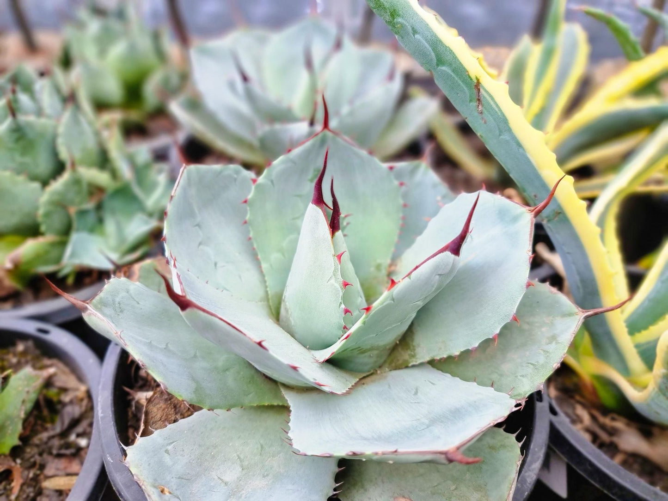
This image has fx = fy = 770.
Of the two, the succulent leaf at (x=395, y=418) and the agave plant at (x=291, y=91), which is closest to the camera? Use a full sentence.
In the depth comparison of the succulent leaf at (x=395, y=418) and the agave plant at (x=291, y=91), the closer one is the succulent leaf.
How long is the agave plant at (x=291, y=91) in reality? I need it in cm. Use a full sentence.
The longest measurement of the agave plant at (x=291, y=91) is around 17.8 cm.
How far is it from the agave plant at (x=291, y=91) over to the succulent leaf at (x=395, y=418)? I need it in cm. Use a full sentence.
The agave plant at (x=291, y=91) and the succulent leaf at (x=395, y=418) sit about 29.3 cm from each other.
